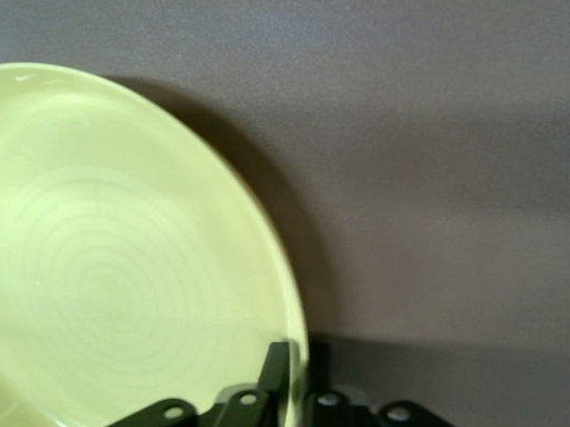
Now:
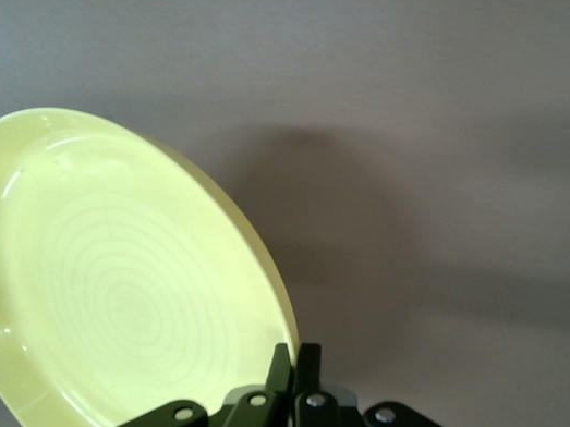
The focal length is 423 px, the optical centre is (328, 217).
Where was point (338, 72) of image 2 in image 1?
out of view
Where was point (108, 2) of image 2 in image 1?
out of view
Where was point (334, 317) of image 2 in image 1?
out of view
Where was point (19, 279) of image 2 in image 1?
out of view
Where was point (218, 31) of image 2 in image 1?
out of view
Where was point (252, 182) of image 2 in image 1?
out of view
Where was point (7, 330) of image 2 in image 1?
out of view
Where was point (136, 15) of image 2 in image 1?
out of view
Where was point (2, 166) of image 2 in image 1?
out of view
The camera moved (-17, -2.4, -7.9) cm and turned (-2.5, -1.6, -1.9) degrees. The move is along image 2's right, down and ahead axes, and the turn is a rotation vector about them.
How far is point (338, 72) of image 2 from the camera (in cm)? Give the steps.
Match in image 1: out of view, so can't triangulate
Depth ≈ 23.6 cm
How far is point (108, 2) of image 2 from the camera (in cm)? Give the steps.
Match in image 1: out of view, so can't triangulate
Depth ≈ 26.2 cm
